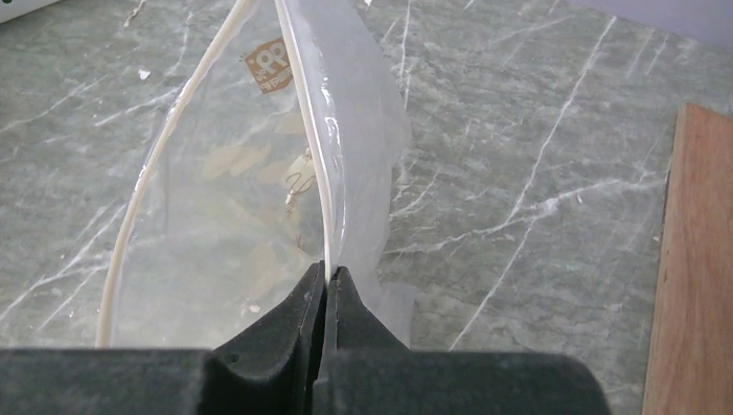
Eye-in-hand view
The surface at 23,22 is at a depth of 0.441 metres.
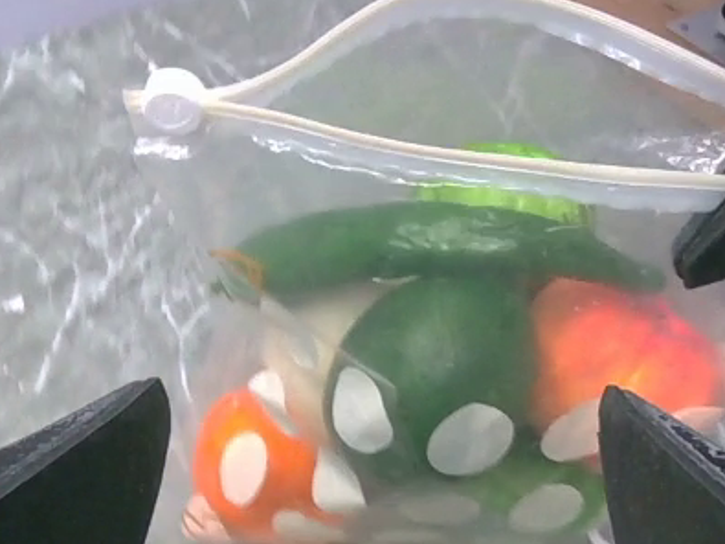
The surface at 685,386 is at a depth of 0.262 metres.
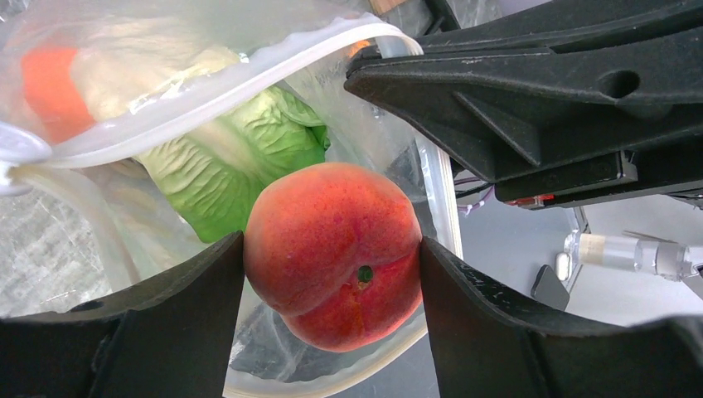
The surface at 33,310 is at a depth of 0.253 metres.
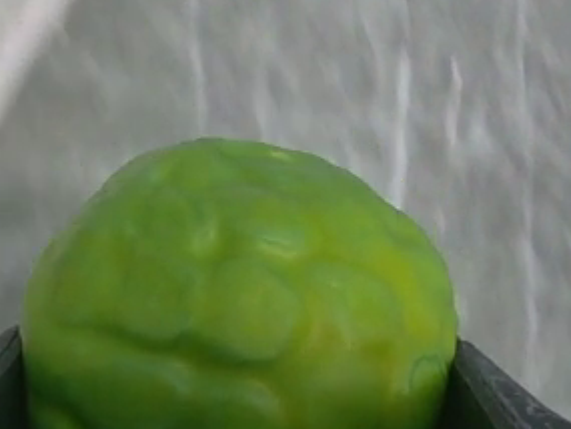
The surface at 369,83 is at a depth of 0.442 metres.
